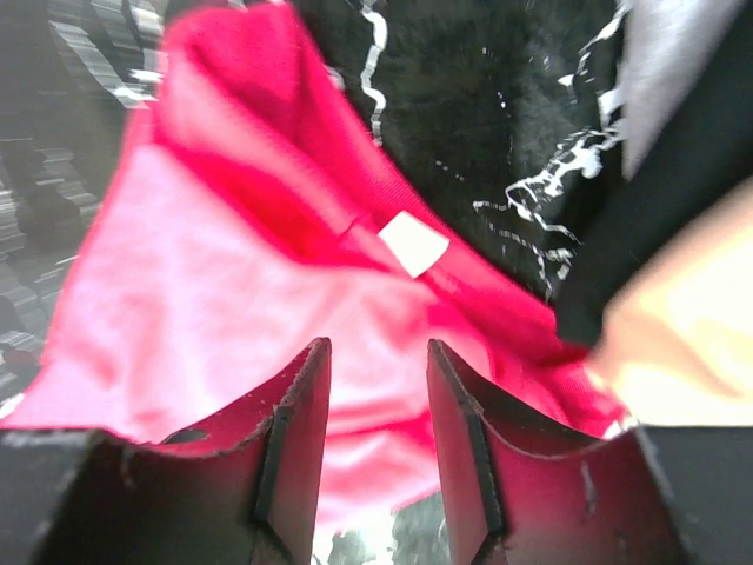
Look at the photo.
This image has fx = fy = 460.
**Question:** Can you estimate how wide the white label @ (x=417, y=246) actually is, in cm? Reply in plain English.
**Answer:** The real width of the white label @ (x=417, y=246) is roughly 2.3 cm.

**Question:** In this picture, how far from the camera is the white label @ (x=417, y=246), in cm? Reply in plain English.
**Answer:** In this image, the depth of the white label @ (x=417, y=246) is roughly 17.6 cm.

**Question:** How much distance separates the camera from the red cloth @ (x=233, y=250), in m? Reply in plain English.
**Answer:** The z-distance from the camera to the red cloth @ (x=233, y=250) is 0.175 m.

